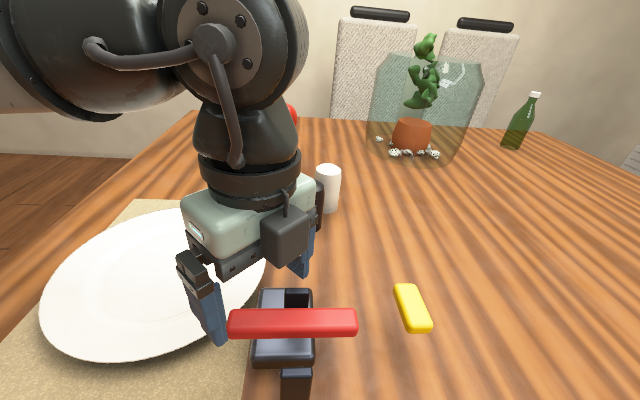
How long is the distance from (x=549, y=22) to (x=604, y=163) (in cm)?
170.8

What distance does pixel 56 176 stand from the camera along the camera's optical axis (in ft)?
6.75

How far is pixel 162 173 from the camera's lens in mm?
680

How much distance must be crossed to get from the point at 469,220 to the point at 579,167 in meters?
0.69

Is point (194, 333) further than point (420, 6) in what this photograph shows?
No

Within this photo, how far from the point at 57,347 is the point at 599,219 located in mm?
1070

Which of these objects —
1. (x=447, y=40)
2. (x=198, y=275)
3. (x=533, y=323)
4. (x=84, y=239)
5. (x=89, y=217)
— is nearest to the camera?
(x=198, y=275)

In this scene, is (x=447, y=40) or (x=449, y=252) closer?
(x=449, y=252)

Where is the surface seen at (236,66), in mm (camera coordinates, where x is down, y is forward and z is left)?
(-62, 124, 39)

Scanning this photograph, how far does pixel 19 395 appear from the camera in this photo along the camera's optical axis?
28.0cm

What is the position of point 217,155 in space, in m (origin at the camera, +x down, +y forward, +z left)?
(-0.026, 0.156, 0.060)

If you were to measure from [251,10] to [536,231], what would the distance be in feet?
2.39

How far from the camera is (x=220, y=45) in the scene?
11.0 centimetres

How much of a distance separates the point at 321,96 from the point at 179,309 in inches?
82.88

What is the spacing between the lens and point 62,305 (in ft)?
1.14

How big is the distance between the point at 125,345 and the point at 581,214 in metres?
0.98

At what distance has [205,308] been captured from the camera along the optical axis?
19.6cm

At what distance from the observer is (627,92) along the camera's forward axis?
2.36 meters

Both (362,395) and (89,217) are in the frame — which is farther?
(89,217)

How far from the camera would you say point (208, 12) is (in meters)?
0.11

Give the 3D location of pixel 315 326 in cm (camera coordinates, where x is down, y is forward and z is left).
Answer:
(13.2, 27.8, 0.5)

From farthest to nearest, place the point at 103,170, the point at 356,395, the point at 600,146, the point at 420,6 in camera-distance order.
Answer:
the point at 600,146
the point at 103,170
the point at 420,6
the point at 356,395

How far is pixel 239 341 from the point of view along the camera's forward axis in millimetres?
345
